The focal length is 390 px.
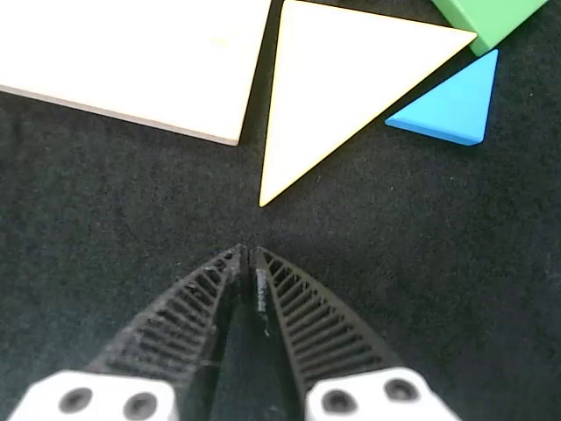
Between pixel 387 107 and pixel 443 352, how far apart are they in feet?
0.292

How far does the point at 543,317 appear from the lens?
145 millimetres

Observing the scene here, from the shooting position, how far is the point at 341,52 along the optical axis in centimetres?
13.6

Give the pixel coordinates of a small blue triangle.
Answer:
[451,109]

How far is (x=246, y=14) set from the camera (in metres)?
0.138

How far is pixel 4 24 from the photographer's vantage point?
0.130m

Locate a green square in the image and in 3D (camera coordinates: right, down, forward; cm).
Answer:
(486, 17), at (6.8, -6.7, 13.7)

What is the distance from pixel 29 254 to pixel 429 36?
6.02 inches

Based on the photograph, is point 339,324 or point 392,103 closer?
point 339,324

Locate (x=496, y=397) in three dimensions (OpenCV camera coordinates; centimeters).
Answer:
(7.4, 6.7, 14.2)

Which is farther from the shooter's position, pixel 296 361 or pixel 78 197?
pixel 78 197

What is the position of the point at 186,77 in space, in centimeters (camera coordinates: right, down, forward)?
(-3.5, -4.5, 13.5)

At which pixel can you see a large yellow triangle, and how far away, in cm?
(342, 79), 13.5 cm

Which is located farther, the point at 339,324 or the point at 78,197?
the point at 78,197

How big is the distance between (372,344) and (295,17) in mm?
109

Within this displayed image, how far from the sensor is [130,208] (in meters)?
0.133

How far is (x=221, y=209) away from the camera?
0.446ft

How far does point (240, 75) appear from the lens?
136 millimetres

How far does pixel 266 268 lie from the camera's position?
11.6 cm

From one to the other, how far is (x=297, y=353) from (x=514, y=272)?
0.323ft
